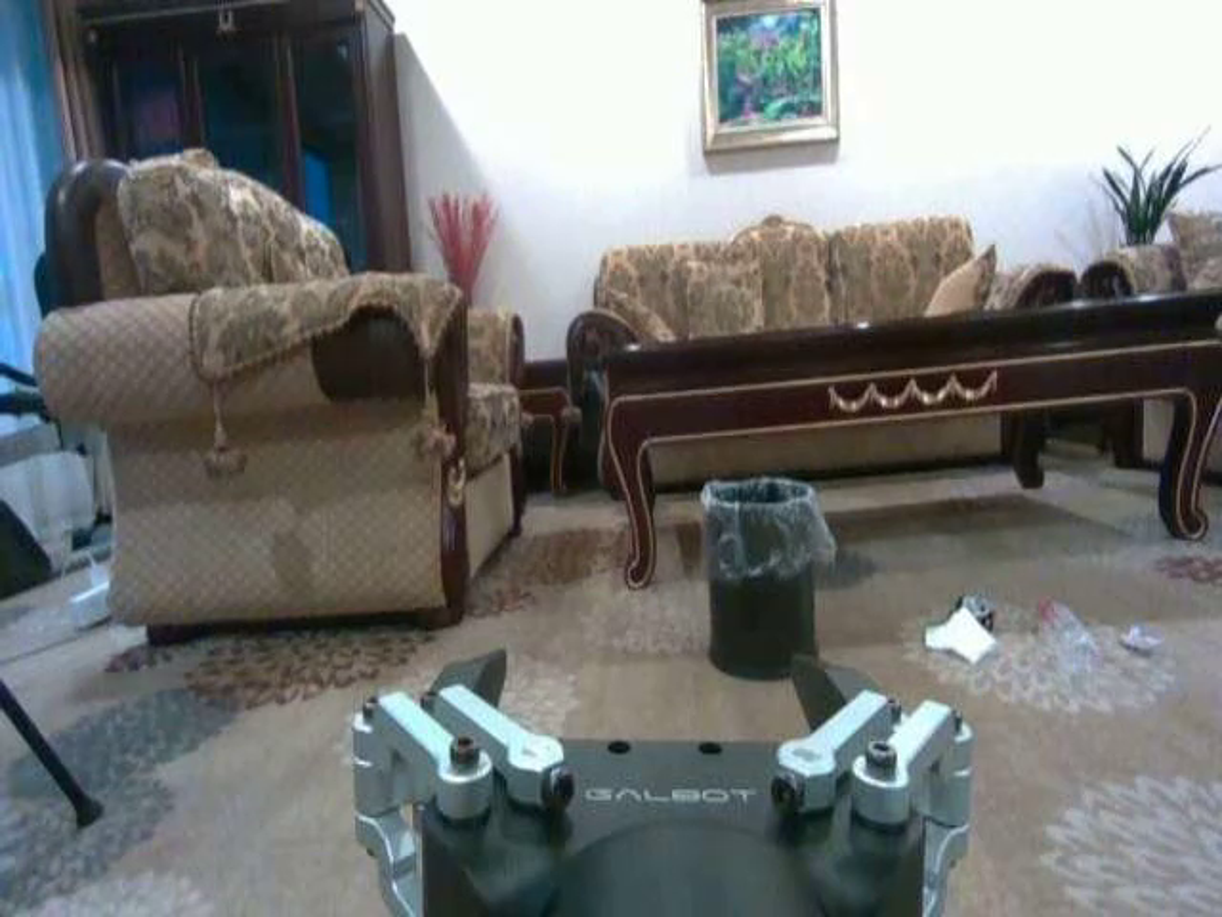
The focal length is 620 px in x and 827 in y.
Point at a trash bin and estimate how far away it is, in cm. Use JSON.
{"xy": [766, 526], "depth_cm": 114.0}
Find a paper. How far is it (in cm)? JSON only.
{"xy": [961, 635], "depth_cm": 121.0}
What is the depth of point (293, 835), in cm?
87.3
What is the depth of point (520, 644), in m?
1.44
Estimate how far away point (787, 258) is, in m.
3.33
